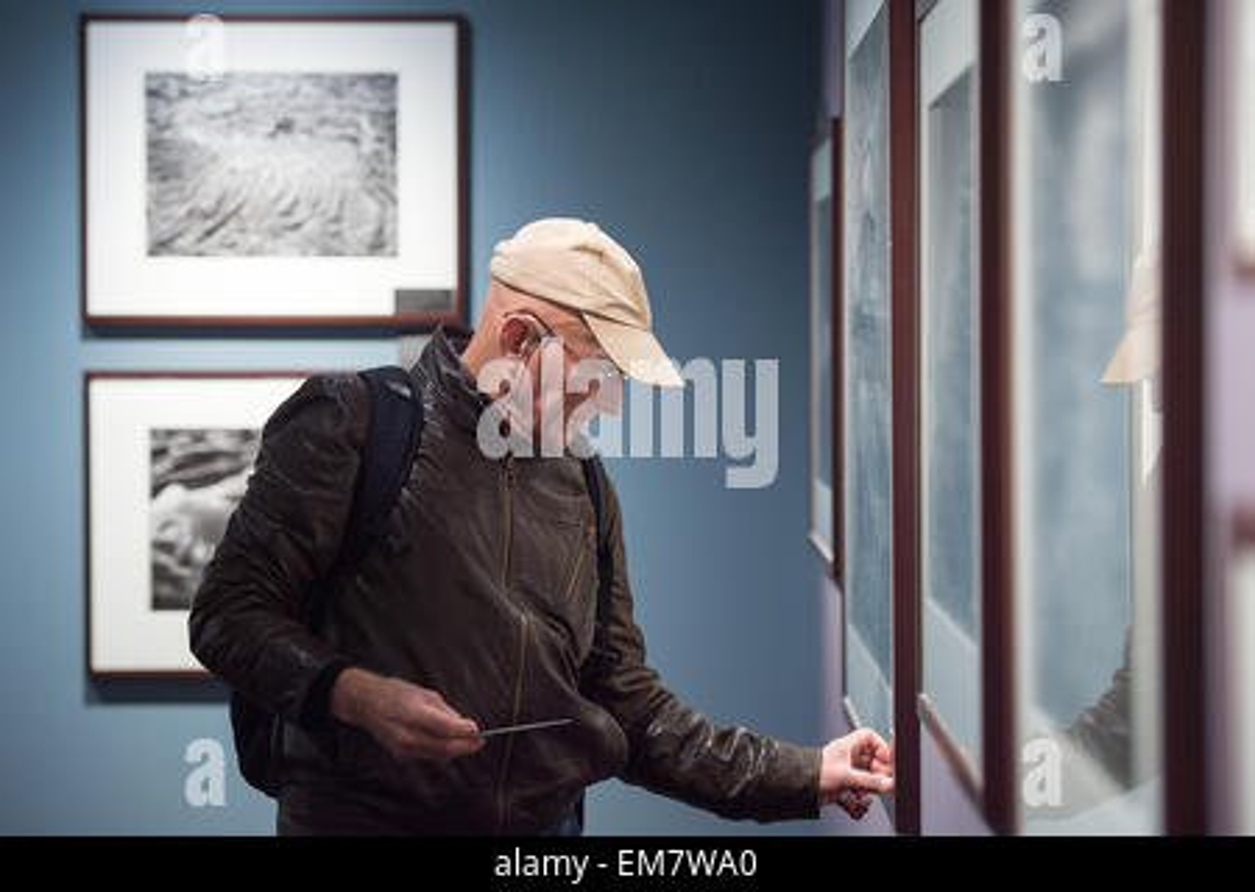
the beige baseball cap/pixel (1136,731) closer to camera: pixel (1136,731)
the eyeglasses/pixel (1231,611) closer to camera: pixel (1231,611)
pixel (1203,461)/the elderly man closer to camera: pixel (1203,461)
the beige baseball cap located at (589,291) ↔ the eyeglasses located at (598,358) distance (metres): 0.08
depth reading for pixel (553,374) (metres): 2.22
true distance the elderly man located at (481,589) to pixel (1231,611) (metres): 0.94
